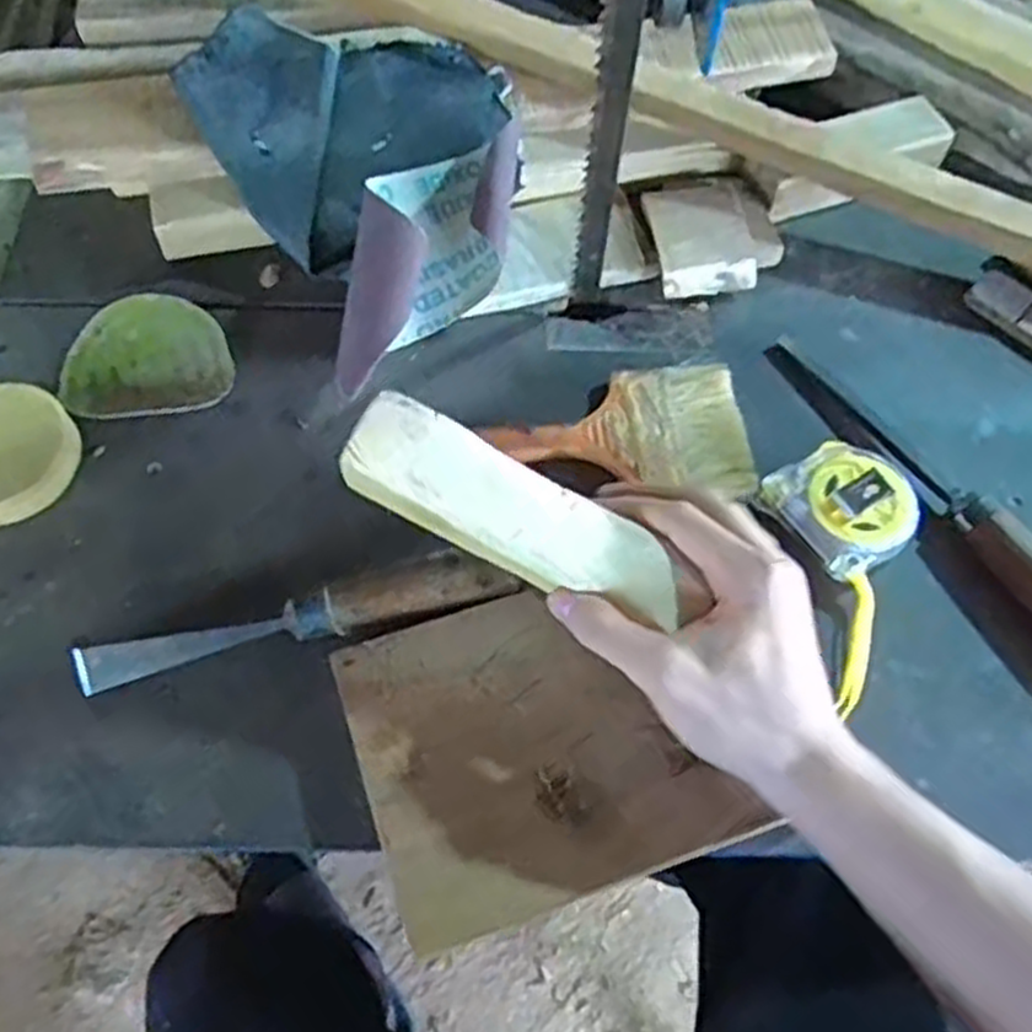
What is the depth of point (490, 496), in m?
0.398
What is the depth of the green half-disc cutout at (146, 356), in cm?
56.0
